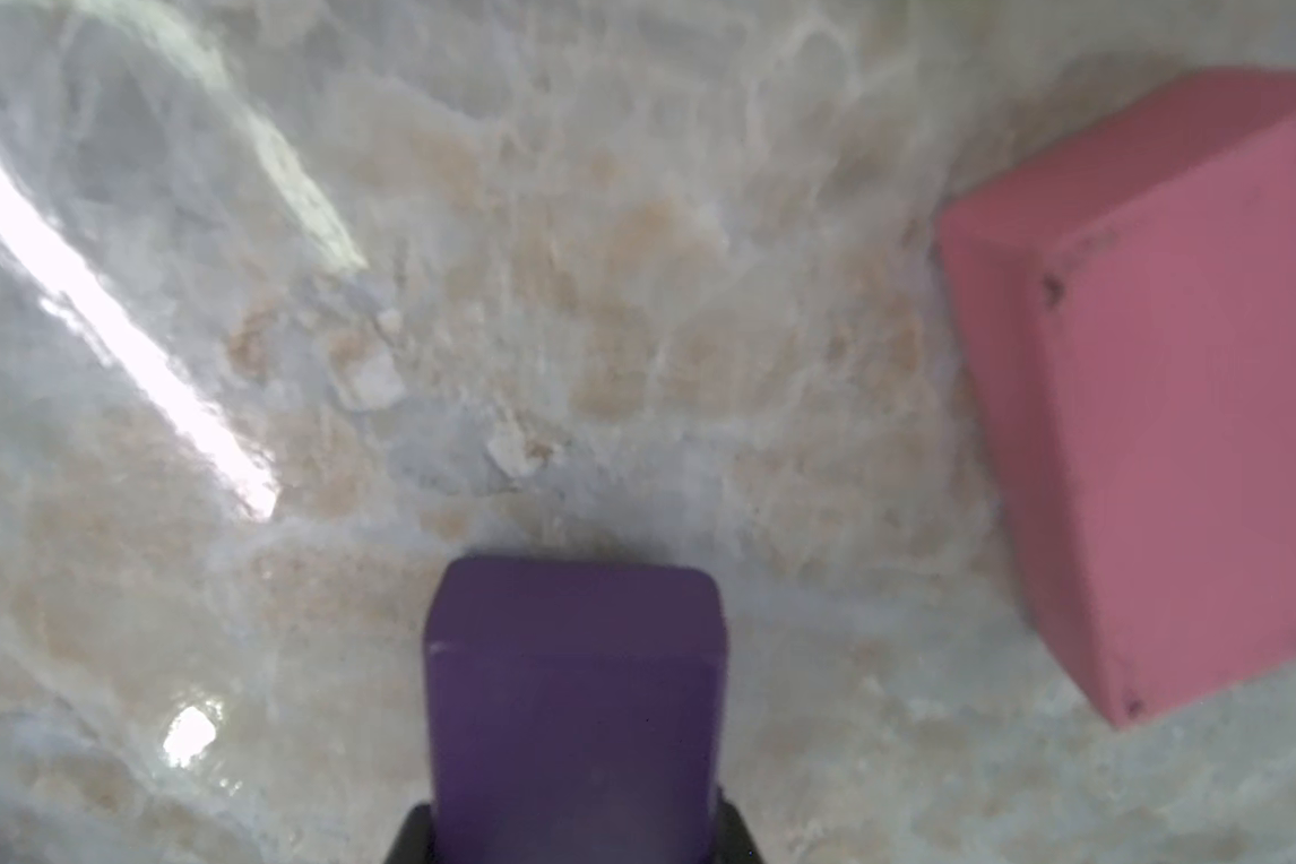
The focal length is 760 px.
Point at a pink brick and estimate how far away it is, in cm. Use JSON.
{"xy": [1151, 264], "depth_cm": 6.5}
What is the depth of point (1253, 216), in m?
0.064
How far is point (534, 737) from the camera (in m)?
0.073
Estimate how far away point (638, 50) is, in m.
0.067
